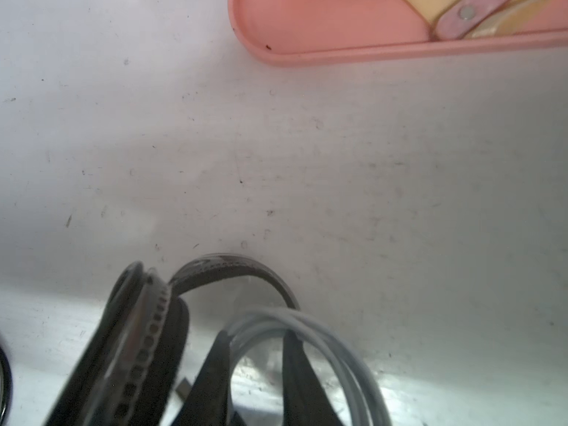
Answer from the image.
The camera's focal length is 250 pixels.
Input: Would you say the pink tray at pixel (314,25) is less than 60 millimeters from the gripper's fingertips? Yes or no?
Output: No
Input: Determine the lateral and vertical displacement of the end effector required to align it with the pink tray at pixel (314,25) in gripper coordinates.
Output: 30 millimeters to the right; 108 millimeters up
